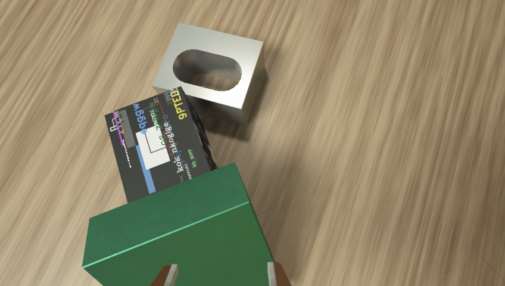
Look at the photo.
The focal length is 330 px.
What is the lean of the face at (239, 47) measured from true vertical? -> 90°
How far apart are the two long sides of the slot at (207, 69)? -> 1.3 in
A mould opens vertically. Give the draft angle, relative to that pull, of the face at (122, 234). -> 55°
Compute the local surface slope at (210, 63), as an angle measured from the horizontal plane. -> 90°
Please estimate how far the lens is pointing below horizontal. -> 73°
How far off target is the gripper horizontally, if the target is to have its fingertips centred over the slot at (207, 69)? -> 5.9 in
